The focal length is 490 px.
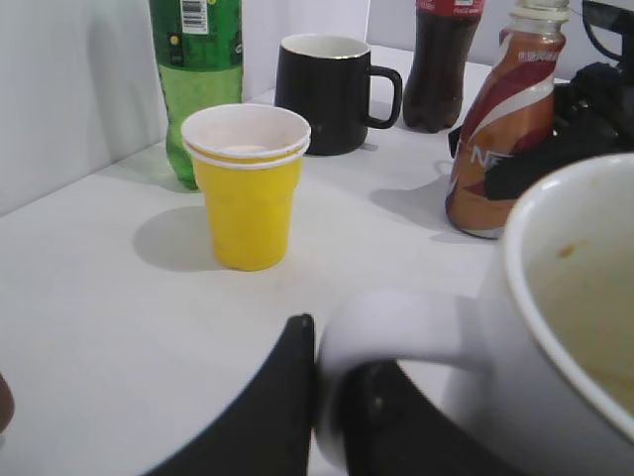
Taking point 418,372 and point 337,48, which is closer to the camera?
point 418,372

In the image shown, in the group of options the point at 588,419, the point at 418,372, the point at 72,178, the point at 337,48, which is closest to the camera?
the point at 588,419

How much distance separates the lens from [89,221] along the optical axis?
334mm

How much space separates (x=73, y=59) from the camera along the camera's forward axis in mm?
345

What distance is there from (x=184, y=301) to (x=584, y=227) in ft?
0.703

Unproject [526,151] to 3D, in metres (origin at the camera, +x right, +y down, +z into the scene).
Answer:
(0.130, -0.043, 0.304)

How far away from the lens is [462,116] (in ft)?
1.779

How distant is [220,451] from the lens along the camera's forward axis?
0.215ft

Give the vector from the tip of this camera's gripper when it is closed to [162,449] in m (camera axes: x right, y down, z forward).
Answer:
(-0.066, 0.062, 0.081)

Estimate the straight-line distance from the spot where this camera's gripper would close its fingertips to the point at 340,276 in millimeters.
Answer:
179

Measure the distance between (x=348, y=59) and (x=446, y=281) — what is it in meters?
0.208

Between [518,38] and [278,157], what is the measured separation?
157 mm

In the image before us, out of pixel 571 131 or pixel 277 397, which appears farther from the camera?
pixel 571 131

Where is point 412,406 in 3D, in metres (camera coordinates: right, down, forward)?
(0.015, 0.030, 0.079)

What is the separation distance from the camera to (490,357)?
8.4 centimetres

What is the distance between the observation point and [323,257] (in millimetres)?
315

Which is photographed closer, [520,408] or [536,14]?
[520,408]

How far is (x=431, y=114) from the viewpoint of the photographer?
19.52 inches

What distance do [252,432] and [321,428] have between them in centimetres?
3.5

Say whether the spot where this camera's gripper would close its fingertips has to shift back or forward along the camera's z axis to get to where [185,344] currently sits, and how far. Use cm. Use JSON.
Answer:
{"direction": "forward", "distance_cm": 12.8}

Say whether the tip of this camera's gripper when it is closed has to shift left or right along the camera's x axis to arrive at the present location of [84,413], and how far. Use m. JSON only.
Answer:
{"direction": "left", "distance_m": 0.104}

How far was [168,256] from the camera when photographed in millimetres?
307

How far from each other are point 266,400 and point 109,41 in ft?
1.177

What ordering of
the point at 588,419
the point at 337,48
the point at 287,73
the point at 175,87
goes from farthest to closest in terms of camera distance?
the point at 337,48 → the point at 287,73 → the point at 175,87 → the point at 588,419

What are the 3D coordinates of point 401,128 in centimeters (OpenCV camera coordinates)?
(8.8, -9.7, 51.1)

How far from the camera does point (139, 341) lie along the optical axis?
249 millimetres

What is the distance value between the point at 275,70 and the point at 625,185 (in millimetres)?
522
